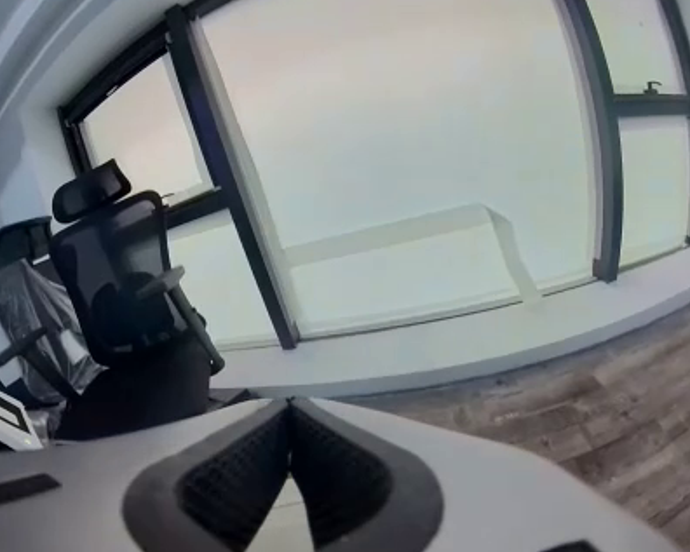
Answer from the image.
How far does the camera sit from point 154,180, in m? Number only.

1.052

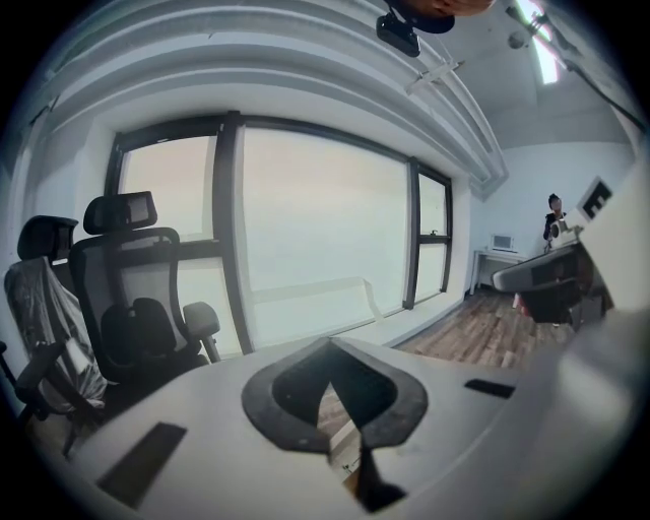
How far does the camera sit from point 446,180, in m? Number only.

1.636

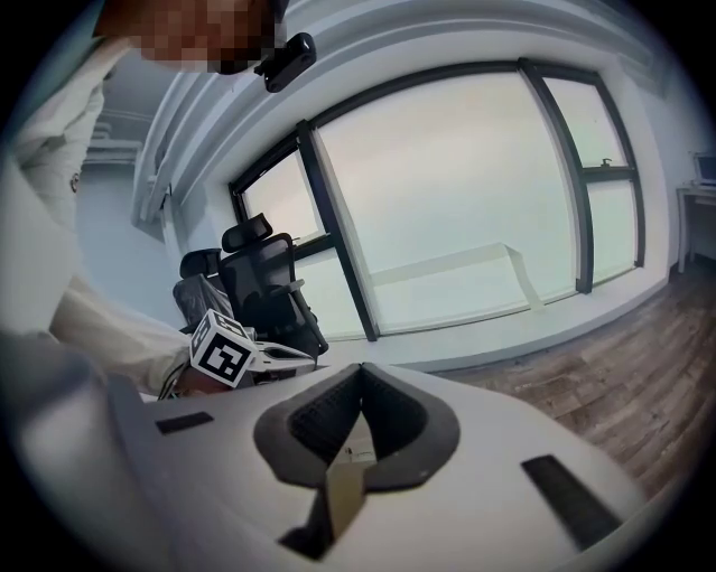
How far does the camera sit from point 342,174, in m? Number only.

1.021

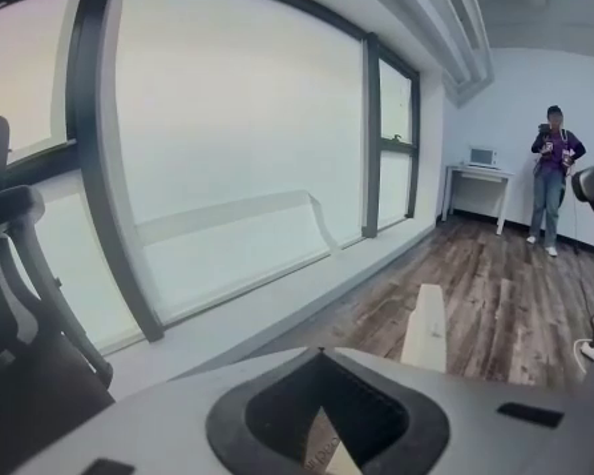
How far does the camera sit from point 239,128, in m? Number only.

0.895

